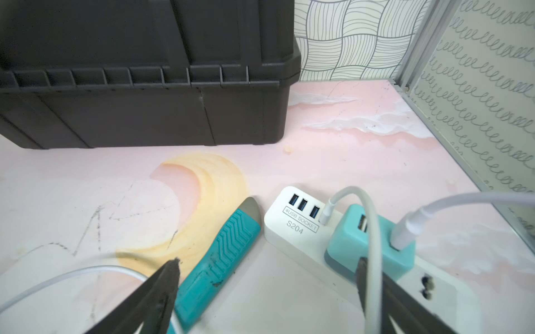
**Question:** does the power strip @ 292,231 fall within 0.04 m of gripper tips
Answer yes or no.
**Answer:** no

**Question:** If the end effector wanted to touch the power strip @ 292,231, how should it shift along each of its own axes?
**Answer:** right by 0.024 m; down by 0.039 m; forward by 0.064 m

